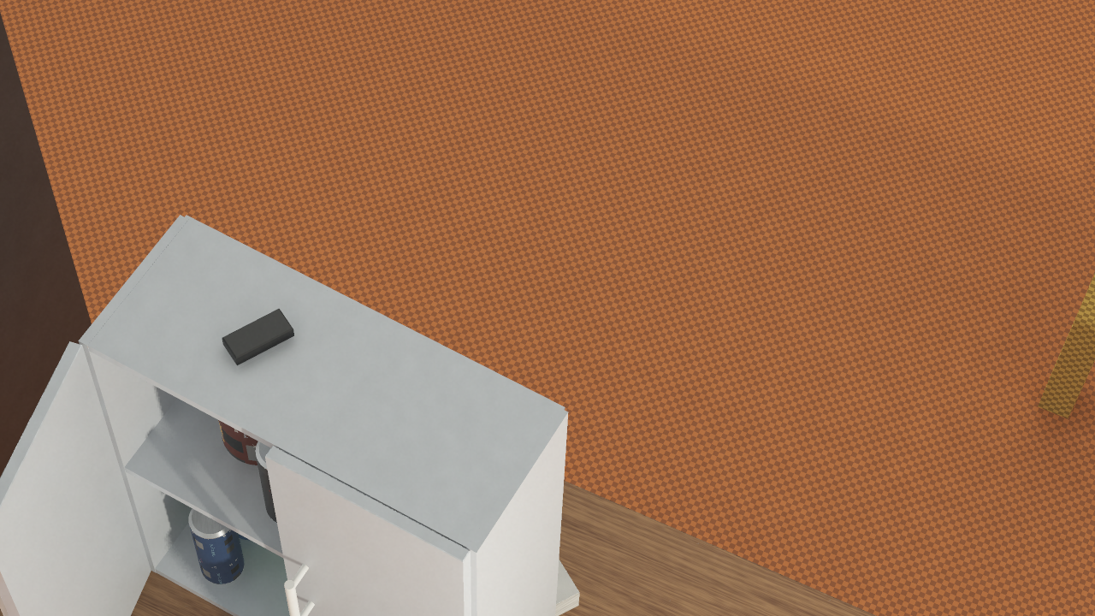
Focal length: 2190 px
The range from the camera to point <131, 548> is 2.57m.
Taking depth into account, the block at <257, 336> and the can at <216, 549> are 0.45m apart.
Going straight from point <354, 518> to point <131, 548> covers 0.51m.
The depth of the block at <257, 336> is 2.21m.
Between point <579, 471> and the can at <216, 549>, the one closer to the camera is the can at <216, 549>.
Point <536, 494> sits 2.23m from the camera.
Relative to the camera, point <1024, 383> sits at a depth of 3.81m.
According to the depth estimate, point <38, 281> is 2.84m from the camera.
